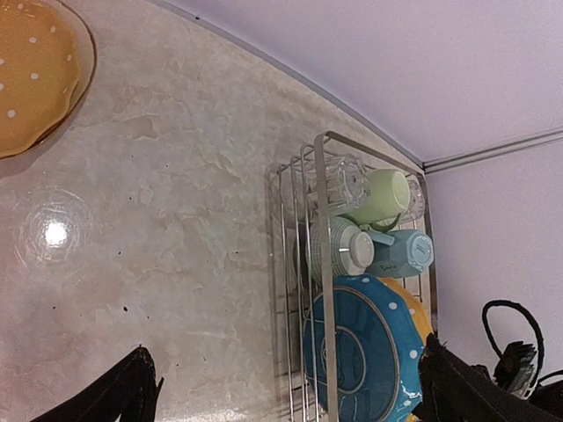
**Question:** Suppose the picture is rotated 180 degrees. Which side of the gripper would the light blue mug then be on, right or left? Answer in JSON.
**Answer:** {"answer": "left"}

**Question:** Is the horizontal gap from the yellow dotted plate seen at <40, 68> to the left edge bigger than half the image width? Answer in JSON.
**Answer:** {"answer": "no"}

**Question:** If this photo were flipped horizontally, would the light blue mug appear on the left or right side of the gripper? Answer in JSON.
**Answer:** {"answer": "left"}

